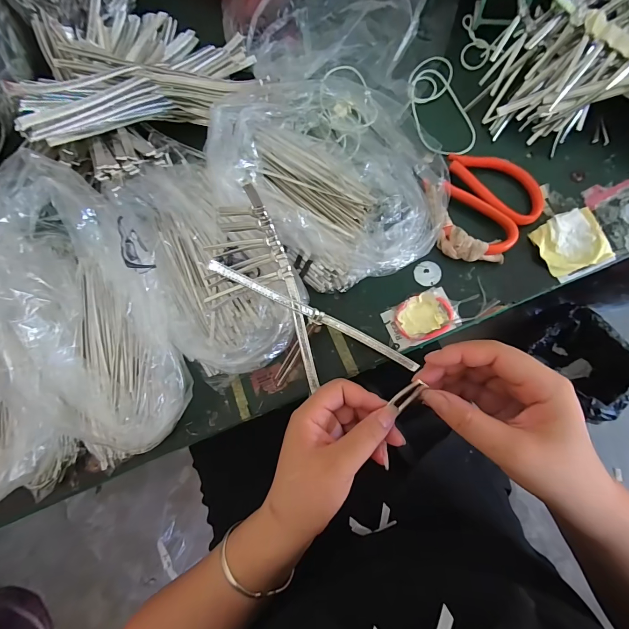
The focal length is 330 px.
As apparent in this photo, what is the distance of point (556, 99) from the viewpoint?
0.292m

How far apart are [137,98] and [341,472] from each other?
392mm

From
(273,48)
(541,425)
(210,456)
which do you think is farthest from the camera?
(210,456)

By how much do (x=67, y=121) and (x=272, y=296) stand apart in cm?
25.1

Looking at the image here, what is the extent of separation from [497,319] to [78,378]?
100.9 cm

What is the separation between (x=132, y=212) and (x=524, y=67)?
39.2 centimetres

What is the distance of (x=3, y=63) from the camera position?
1.206ft

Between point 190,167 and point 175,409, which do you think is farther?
point 190,167

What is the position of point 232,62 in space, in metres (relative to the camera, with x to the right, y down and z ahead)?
(-0.087, -0.267, 0.351)

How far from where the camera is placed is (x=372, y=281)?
32.4 cm

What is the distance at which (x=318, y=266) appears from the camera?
12.16 inches

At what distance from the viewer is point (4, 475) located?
267 millimetres

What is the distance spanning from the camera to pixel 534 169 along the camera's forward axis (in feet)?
1.041

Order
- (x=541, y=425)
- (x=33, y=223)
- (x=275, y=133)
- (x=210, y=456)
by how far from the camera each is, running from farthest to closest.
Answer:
(x=210, y=456)
(x=275, y=133)
(x=33, y=223)
(x=541, y=425)

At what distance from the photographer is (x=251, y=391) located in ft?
1.055

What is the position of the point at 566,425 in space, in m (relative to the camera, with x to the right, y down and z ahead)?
(0.157, 0.069, 0.207)

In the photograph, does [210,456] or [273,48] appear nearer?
[273,48]

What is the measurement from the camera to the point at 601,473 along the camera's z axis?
210 mm

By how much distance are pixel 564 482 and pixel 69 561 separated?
52.65 inches

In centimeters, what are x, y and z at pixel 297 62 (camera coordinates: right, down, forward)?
(-1.8, -27.1, 35.7)

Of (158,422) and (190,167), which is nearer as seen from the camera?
(158,422)

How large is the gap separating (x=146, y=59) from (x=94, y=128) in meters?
0.130

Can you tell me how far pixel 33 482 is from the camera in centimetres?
31.6
